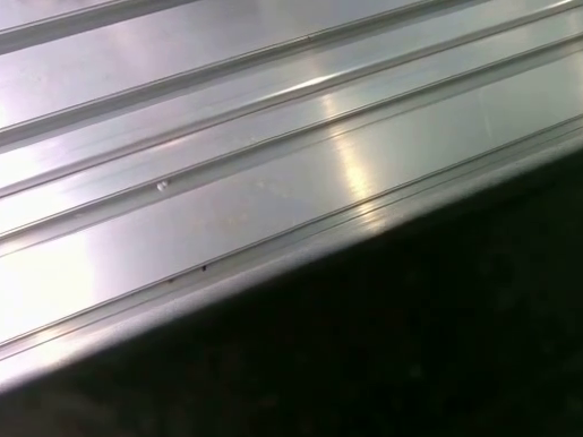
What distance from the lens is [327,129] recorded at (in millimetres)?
193

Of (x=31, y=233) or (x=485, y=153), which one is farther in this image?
(x=485, y=153)

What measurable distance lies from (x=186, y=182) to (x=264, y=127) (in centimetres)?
4.0

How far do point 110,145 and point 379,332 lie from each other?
0.424 ft

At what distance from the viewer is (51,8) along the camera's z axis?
7.43 inches

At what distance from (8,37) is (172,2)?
66 mm

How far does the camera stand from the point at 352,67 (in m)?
0.198

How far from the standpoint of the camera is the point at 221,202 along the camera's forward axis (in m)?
0.182

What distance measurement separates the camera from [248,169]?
0.611 ft

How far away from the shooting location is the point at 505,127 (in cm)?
20.1

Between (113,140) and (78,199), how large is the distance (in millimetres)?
27

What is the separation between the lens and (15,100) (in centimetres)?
18.0

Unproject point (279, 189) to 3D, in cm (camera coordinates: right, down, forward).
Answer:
(-0.5, -1.2, 18.6)

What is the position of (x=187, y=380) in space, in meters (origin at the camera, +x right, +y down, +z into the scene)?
(-0.038, 0.059, 0.161)

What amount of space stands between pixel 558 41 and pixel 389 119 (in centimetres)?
9.8

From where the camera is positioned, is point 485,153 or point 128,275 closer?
point 128,275

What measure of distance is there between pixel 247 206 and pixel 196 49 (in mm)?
70

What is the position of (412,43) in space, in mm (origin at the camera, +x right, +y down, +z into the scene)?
(55, -79, 203)

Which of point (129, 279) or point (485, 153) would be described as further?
point (485, 153)

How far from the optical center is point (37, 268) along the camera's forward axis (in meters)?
0.170

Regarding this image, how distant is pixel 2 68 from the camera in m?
0.183
